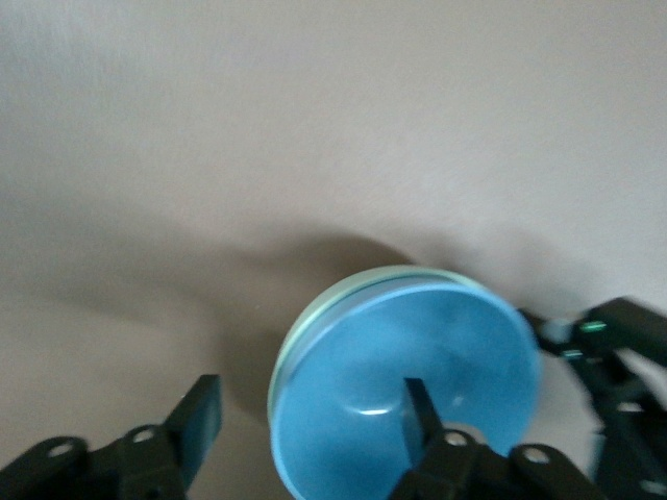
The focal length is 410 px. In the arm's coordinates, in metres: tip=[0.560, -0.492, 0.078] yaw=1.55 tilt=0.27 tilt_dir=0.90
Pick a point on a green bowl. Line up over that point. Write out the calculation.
Green bowl: at (303, 322)
Spot straight below the gripper: (290, 328)
Error right in the picture ≈ 0.000 m
Error up in the picture ≈ 0.029 m
Picture right, in the arm's axes = (cos(yaw), sin(yaw)) = (cos(1.55), sin(1.55)) = (0.021, 1.000)
Picture up, in the arm's axes = (-sin(yaw), cos(yaw)) = (-1.000, 0.021)
Move = error right × picture right + error up × picture up = 0.000 × (0.021, 1.000) + 0.029 × (-1.000, 0.021) = (-0.029, 0.001) m
Target = tip + move = (0.560, -0.492) + (-0.029, 0.001) = (0.531, -0.491) m
Distance to move = √((-0.029)² + 0.001²) = 0.029 m
Lined up before moving (within 0.02 m)? 0.029 ≥ 0.02, so no
